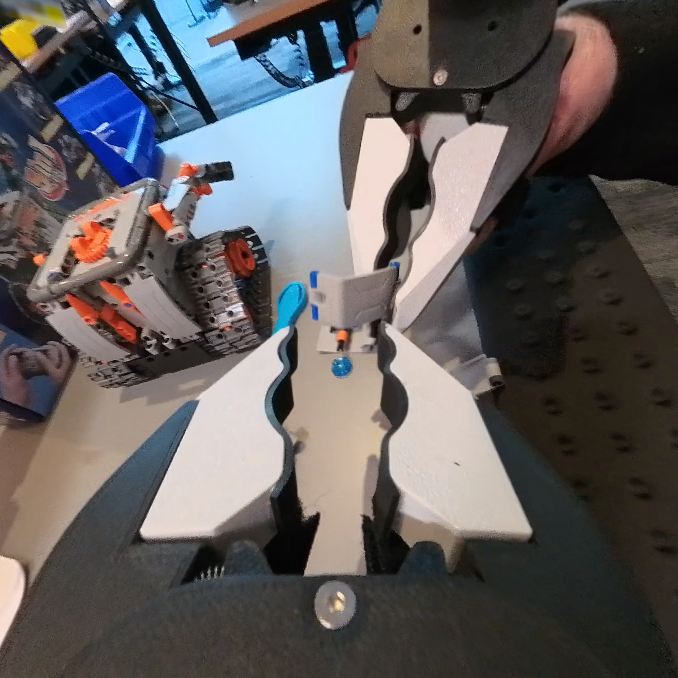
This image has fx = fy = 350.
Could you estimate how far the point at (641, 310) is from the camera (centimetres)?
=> 19.8 cm.
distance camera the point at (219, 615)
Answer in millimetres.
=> 45 mm.
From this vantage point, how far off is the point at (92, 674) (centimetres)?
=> 4.0 cm.
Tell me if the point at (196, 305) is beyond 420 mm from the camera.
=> No.
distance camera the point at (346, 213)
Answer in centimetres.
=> 36.6 cm.
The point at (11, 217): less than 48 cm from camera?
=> Yes.
